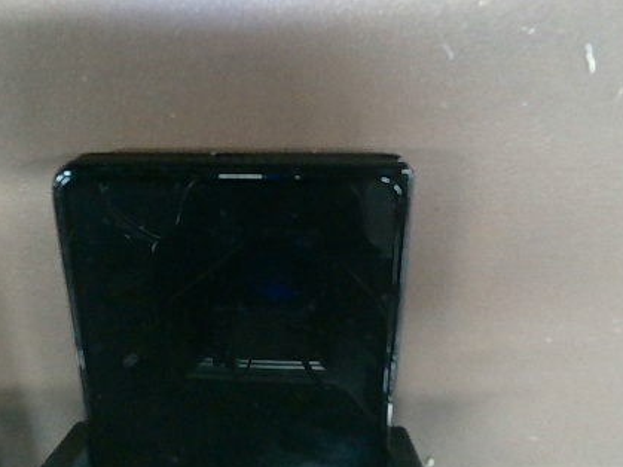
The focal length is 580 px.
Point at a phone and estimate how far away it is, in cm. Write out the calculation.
Pixel: (235, 280)
Edge pixels: (81, 373), (393, 373)
Apparent span = 393 − 81 = 312 px
True span ≈ 6.6 cm
Depth = focal length × true span ÷ apparent span = 580 × 6.6 ÷ 312 = 12.3 cm
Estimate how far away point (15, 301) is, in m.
0.132
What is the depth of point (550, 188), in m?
0.126
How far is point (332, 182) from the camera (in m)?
0.107
